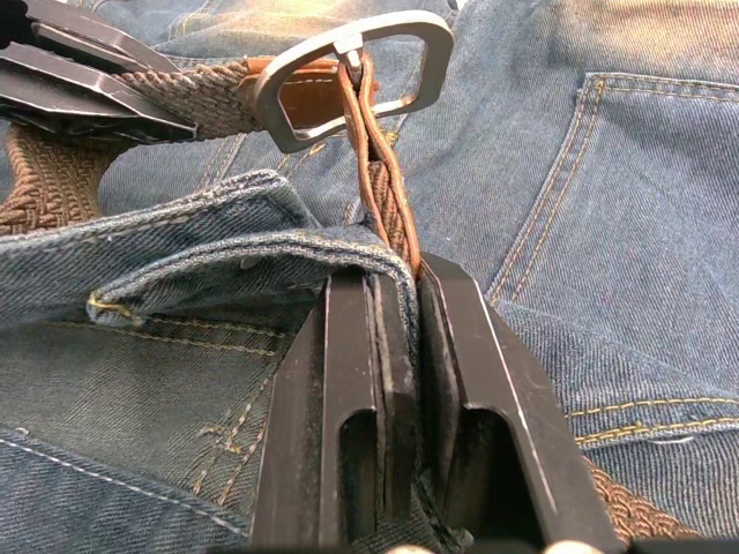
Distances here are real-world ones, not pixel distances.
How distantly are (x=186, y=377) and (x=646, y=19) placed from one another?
24.6 centimetres

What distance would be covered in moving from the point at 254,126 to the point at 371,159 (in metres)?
0.054

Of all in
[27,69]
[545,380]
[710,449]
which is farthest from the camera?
[27,69]

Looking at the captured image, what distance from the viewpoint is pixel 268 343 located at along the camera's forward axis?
124 millimetres

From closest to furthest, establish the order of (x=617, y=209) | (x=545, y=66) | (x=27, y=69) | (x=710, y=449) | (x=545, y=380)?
(x=545, y=380) → (x=710, y=449) → (x=27, y=69) → (x=617, y=209) → (x=545, y=66)

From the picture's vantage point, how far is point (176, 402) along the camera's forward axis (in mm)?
122

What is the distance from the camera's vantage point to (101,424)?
0.402 feet

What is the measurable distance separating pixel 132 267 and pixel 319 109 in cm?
6.5

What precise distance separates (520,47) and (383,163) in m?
0.185

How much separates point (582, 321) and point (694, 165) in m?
0.095

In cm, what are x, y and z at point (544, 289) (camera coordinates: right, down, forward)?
(5.8, 0.5, 15.1)

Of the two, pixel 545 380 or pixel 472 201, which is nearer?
pixel 545 380

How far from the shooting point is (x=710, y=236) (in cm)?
16.1

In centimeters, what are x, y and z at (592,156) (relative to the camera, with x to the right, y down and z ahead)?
(9.5, -5.0, 19.4)

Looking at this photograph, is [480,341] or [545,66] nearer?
[480,341]

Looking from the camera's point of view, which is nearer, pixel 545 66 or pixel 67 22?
pixel 67 22

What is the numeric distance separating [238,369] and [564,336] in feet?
0.306

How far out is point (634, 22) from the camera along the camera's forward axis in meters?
0.210

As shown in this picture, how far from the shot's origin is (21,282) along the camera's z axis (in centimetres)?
9.7

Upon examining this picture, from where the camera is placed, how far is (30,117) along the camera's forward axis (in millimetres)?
128

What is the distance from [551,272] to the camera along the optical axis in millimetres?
156

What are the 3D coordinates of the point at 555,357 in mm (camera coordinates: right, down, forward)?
(51, 23, 125)

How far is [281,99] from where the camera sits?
0.121 meters
